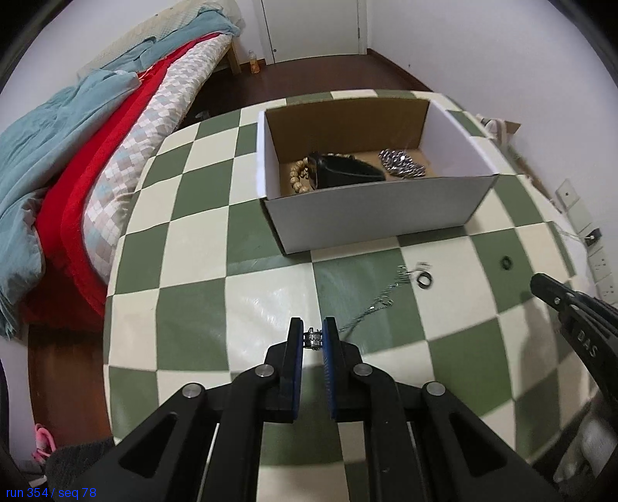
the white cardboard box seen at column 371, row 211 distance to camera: 16.2 centimeters
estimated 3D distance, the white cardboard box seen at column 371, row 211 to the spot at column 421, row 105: 15.7 centimeters
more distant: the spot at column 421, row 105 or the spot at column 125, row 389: The spot at column 421, row 105
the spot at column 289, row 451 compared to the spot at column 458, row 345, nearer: The spot at column 289, row 451
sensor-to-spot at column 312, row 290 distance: 18.7 centimeters
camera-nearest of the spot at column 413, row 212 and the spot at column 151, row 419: The spot at column 151, row 419
